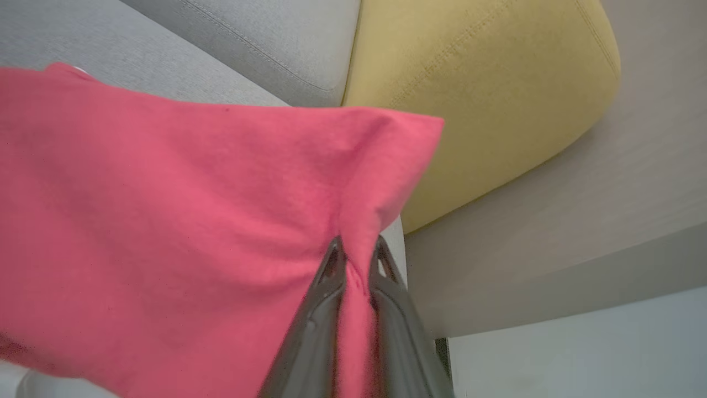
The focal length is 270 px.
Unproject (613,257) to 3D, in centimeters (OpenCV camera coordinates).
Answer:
(35.8, 5.1, 36.3)

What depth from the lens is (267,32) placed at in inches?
16.98

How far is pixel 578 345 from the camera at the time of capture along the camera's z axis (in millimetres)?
493

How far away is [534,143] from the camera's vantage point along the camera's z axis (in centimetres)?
42.6

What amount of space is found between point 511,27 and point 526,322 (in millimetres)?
532

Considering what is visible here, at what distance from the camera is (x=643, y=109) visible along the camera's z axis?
0.38m

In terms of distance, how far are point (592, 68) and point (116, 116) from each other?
51.9cm

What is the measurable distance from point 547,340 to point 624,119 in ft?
1.37

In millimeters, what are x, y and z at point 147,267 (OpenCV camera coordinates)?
(-87, 20, 112)

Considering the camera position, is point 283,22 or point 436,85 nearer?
point 436,85

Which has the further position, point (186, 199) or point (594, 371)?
point (594, 371)

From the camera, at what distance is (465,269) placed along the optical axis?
1.679 feet

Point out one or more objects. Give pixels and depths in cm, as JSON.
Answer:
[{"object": "garment", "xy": [166, 221], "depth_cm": 11.2}, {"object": "yellow cushion", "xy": [469, 83], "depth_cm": 35.9}, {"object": "grey-brown wall panel", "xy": [552, 221], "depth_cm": 42.5}]

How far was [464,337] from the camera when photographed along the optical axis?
65.4 centimetres

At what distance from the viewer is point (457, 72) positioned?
0.36 m

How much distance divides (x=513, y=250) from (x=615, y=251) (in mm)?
132

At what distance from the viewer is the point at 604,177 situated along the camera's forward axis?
391 millimetres
